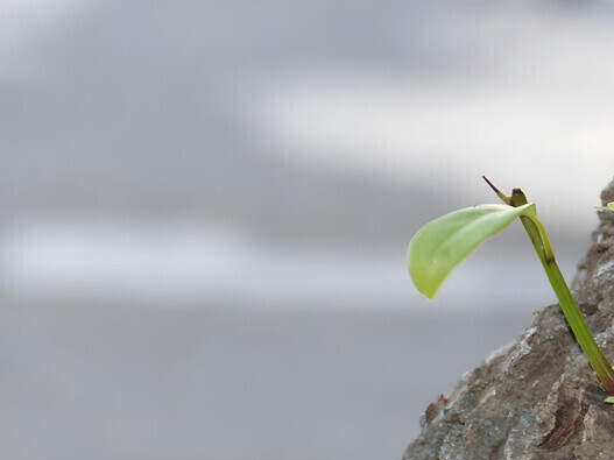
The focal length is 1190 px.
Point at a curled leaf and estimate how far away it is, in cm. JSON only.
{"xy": [453, 242], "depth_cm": 22.3}
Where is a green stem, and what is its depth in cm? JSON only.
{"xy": [585, 335], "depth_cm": 25.6}
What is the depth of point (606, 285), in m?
0.294
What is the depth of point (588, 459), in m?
0.272
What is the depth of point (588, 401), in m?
0.279
